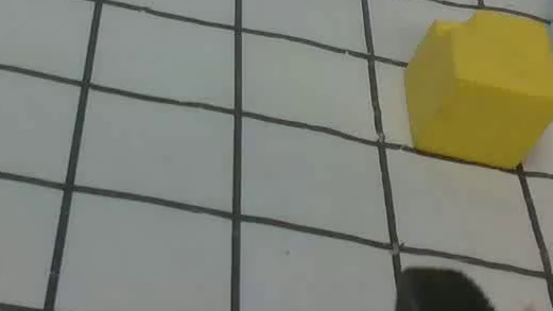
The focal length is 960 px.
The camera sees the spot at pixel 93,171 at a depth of 0.271 meters.
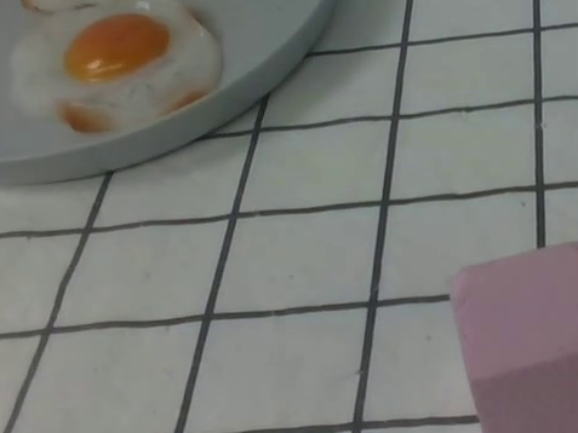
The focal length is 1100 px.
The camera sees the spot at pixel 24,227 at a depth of 0.377 meters.
